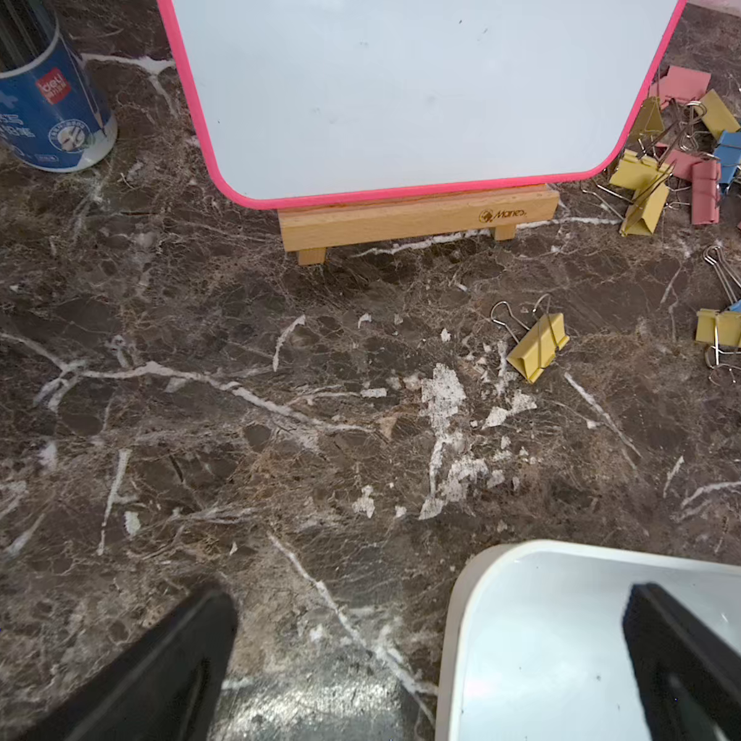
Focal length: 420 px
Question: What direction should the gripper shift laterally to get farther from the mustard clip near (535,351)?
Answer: Left

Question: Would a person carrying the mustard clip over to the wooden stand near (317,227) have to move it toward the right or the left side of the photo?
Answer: Left

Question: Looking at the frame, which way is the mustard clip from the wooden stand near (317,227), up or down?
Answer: Down

